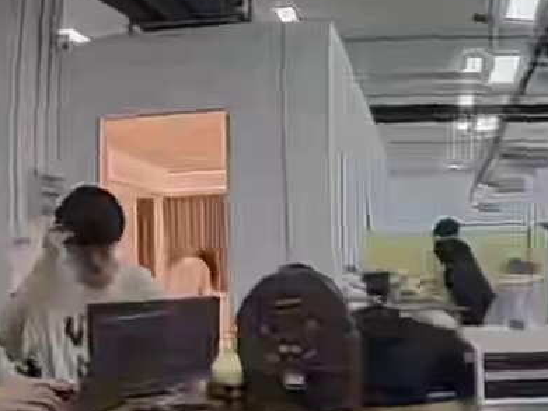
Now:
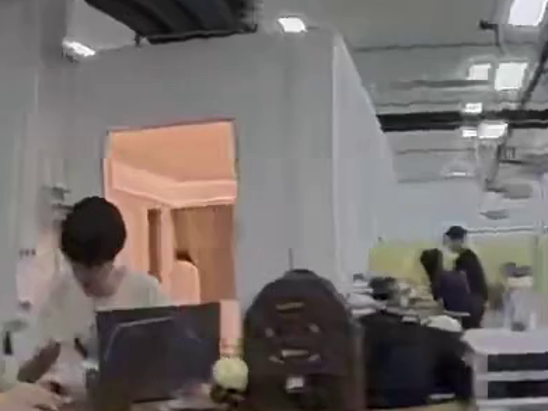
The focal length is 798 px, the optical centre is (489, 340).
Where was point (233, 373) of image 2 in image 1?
[230, 370]
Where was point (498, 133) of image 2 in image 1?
[491, 127]
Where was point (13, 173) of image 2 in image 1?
[5, 161]
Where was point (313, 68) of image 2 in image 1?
[307, 58]
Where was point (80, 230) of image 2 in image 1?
[77, 220]
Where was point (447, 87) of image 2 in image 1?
[441, 80]
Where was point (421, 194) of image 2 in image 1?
[414, 186]
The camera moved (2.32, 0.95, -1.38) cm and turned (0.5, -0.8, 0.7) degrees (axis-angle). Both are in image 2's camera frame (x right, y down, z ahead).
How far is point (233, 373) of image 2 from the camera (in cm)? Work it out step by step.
Match in image 1: (230, 370)
Lens distortion: too large to triangulate
Estimated depth ~ 140.1 cm
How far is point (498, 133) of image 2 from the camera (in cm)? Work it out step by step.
Match in image 1: (491, 127)
Lens distortion: small
With the camera's turn undone = (491, 127) rotated by (-0.5, 0.8, -0.7) degrees = (500, 134)
Parallax in x = 500 - 498 = 2 px, too small to triangulate
Estimated depth ~ 849.1 cm
